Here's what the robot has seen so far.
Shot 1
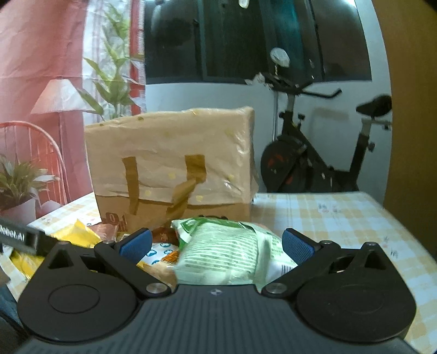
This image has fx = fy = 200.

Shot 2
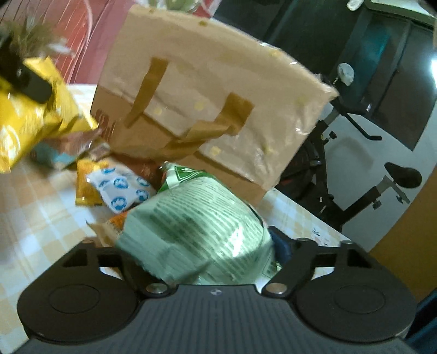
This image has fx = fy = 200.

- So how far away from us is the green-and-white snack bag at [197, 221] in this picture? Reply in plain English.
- Roughly 0.08 m from the viewpoint.
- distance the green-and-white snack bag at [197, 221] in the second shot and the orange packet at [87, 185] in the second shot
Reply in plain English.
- approx 0.17 m
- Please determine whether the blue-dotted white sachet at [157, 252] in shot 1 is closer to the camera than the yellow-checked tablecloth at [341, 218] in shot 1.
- yes
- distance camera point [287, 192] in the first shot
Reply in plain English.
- I'd say 1.45 m.
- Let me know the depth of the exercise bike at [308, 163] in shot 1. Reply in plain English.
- About 1.28 m.
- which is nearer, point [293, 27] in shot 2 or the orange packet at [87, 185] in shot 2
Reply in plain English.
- The orange packet at [87, 185] in shot 2, it seems.
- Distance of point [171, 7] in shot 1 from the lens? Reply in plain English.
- Looks like 1.24 m.
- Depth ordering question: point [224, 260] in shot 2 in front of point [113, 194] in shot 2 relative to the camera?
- yes
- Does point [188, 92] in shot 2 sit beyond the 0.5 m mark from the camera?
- no
